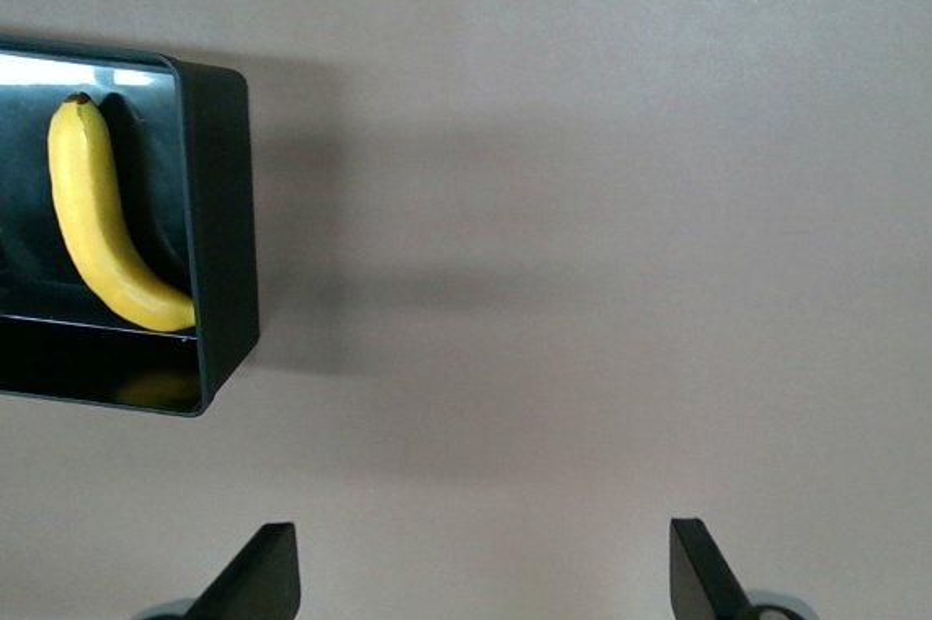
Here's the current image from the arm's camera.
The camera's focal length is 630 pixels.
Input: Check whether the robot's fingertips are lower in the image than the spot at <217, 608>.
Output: Nope.
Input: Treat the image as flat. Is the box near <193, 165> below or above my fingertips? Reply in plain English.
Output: The box near <193, 165> appears above the fingertips in the image.
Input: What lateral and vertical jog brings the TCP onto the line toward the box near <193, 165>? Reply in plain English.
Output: Lining the jaws up with the box near <193, 165> requires a translation of 194 millimeters to the left and 118 millimeters up.
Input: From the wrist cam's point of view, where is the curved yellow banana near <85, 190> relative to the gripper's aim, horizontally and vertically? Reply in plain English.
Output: Before approaching the curved yellow banana near <85, 190>, the arm must first move 307 millimeters to the left and 107 millimeters up.
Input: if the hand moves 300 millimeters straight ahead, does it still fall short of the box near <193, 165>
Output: nope
